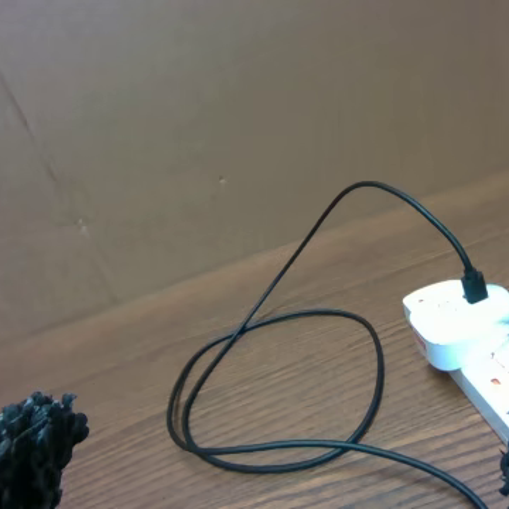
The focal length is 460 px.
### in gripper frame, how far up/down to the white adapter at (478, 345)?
Down: 10.8 centimeters.

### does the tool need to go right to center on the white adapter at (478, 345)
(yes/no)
yes

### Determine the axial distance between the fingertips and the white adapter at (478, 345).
Roughly 17.5 centimeters.

